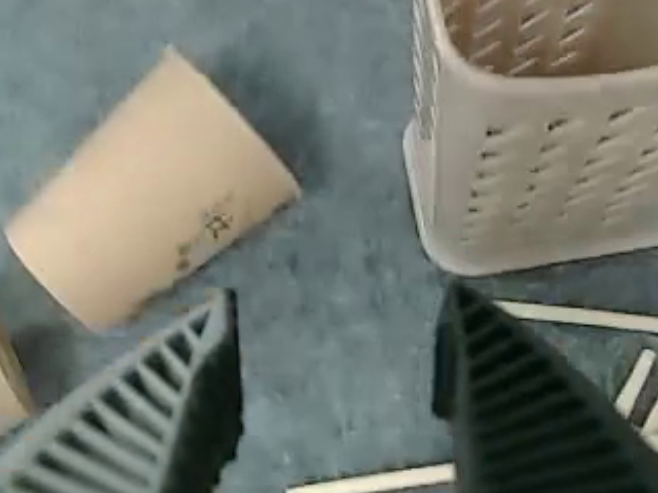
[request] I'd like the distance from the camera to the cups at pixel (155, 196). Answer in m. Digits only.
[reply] 0.319
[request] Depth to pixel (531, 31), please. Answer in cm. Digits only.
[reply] 32.5
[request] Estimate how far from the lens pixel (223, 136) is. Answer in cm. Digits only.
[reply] 31.4
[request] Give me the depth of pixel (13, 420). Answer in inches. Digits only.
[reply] 13.0
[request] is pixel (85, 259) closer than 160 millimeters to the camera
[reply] no
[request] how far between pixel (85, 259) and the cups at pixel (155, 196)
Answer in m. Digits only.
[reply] 0.033
